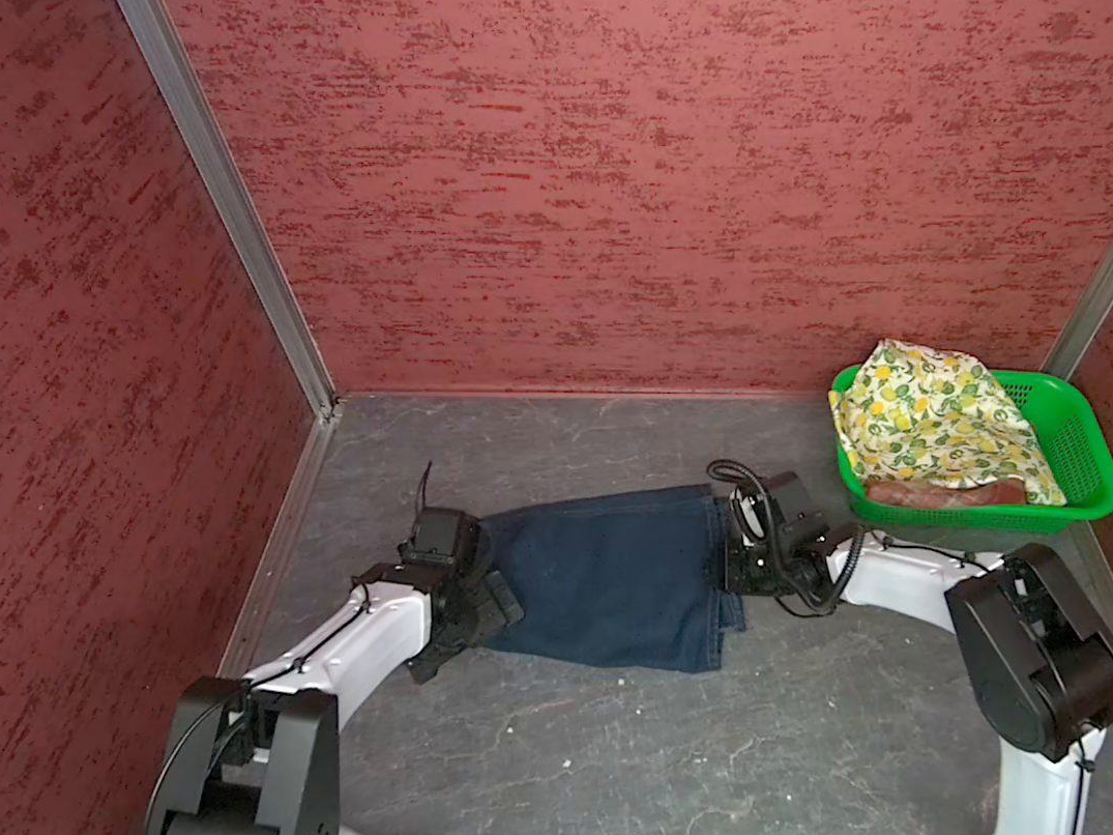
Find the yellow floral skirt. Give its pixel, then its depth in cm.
(917, 416), 114.8 cm
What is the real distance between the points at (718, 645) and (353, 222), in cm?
75.0
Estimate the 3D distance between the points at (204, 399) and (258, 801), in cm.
65.7
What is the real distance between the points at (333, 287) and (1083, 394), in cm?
113.5
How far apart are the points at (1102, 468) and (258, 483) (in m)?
1.198
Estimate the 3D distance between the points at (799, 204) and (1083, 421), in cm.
53.5
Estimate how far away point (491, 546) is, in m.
0.794
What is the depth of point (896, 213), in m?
1.013
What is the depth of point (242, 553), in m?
1.041
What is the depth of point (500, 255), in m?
1.065
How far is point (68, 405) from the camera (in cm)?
72.3
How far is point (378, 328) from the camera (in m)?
1.170
